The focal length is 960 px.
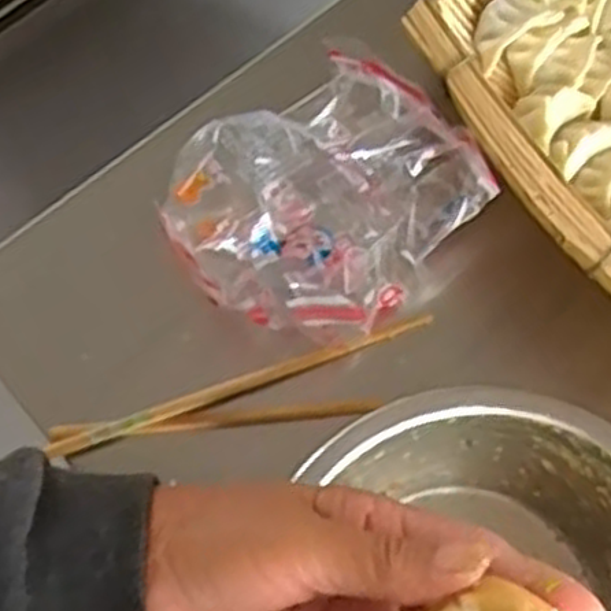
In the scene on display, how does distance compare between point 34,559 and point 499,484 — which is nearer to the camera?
point 34,559

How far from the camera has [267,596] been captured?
31.8cm

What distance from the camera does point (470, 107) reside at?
52.3cm

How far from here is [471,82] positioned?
0.521 m

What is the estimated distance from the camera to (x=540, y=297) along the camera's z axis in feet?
2.081

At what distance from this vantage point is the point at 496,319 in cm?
65.3

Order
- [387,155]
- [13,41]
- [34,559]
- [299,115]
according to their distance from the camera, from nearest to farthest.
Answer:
[34,559] < [387,155] < [299,115] < [13,41]

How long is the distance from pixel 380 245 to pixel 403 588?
0.868ft

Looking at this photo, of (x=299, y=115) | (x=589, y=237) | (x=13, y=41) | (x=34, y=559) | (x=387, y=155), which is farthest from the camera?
(x=13, y=41)

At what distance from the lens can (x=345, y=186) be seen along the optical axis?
22.04 inches

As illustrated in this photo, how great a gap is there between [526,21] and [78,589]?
1.307 ft

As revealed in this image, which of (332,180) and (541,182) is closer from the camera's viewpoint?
(541,182)

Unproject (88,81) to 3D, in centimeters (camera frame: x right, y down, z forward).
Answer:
(-32.6, -33.6, 147.3)

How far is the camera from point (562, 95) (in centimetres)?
55.7

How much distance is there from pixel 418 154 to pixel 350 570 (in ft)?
0.944

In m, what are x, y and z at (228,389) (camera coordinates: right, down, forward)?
(-0.045, 0.049, 0.561)

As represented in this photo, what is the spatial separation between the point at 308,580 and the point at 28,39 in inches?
46.80

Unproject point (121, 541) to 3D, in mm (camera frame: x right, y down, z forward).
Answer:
(-64, 82, 332)

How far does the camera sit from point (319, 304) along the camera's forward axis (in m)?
0.508

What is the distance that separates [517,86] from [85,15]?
0.955 metres

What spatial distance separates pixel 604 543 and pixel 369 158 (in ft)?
0.818

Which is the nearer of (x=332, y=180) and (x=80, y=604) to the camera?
(x=80, y=604)

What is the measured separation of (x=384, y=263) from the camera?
0.542 metres
